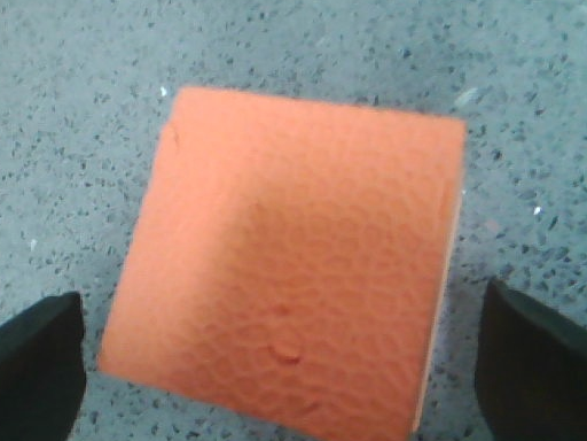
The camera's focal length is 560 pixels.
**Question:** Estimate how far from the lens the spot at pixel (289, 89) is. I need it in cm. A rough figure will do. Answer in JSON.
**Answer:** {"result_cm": 18}

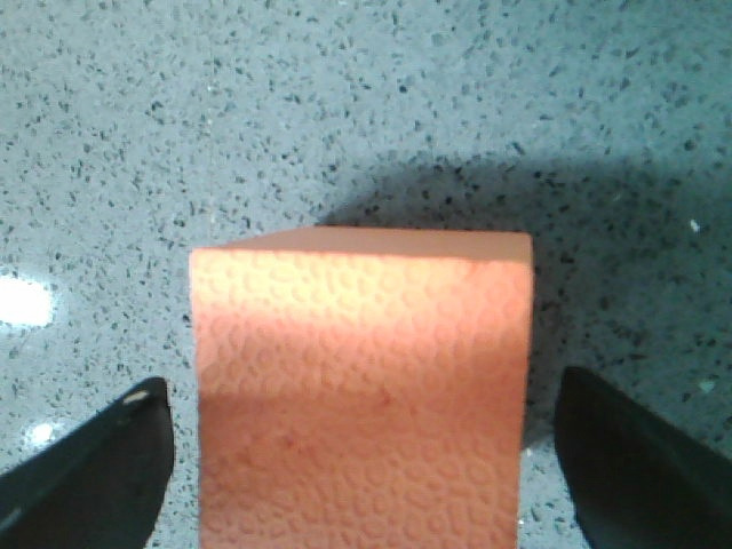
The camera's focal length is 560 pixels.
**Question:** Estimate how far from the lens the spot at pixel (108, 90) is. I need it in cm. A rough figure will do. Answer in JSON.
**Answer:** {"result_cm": 17}

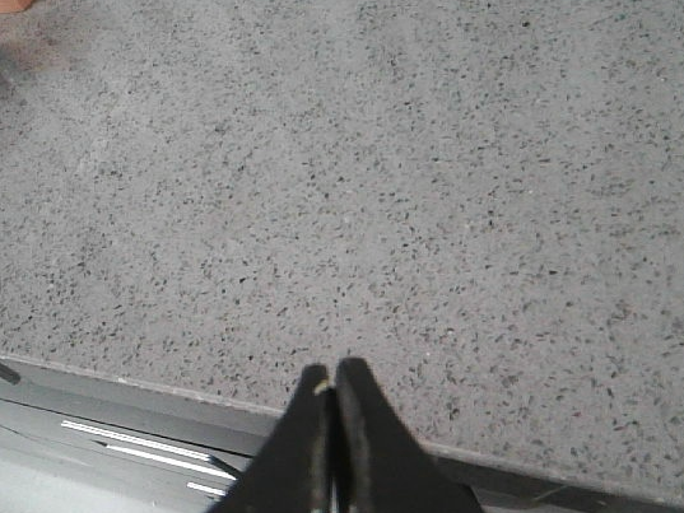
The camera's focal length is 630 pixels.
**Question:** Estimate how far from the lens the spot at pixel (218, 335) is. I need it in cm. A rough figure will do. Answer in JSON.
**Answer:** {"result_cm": 27}

